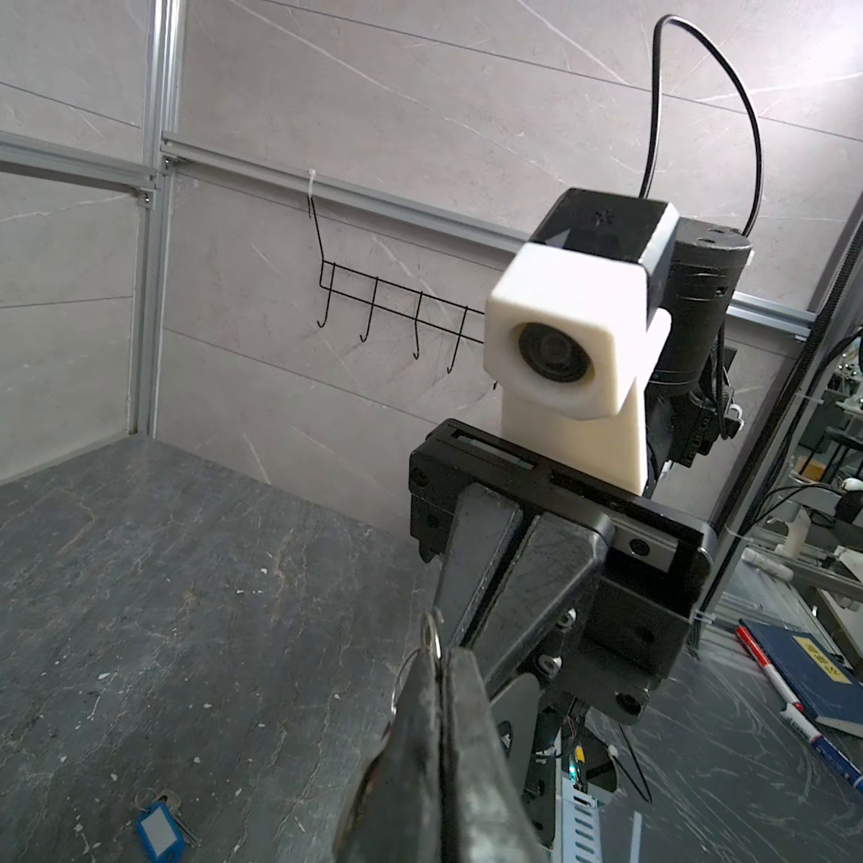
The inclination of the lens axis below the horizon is 21°.
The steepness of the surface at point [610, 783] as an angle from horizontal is 0°.
